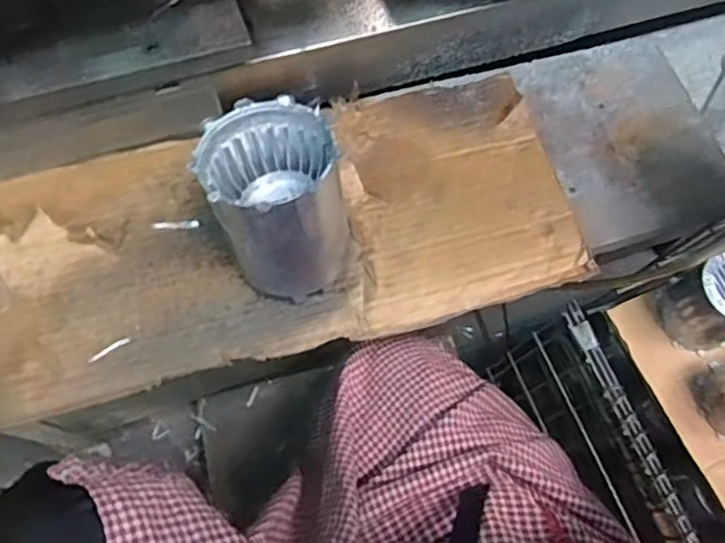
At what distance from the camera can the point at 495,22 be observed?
1.929 feet

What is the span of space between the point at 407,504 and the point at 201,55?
0.405m

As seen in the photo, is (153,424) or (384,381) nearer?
(384,381)

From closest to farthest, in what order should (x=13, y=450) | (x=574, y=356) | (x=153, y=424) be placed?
(x=574, y=356)
(x=13, y=450)
(x=153, y=424)

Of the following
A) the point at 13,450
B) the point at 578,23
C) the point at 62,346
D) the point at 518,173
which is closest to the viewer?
the point at 62,346

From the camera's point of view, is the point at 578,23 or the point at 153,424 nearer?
the point at 578,23

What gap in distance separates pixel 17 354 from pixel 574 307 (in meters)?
0.626

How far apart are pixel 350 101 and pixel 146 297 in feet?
0.793

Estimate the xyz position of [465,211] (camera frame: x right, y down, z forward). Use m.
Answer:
(0.088, -0.051, 0.535)

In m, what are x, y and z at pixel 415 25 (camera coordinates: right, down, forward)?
(0.048, -0.216, 0.557)

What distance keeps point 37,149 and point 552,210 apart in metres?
0.416

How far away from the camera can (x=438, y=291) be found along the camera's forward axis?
0.508 meters

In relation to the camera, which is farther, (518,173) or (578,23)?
(578,23)

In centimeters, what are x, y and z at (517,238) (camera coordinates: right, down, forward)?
(12.9, -2.7, 52.2)

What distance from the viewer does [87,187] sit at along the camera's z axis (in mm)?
543

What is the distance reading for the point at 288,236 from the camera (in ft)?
1.415

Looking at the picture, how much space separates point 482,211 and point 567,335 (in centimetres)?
39.8

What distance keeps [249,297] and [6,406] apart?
18.0cm

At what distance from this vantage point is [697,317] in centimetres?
69.6

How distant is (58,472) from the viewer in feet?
1.623

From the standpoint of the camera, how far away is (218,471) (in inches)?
42.85

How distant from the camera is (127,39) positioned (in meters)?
0.490

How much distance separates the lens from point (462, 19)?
1.888ft
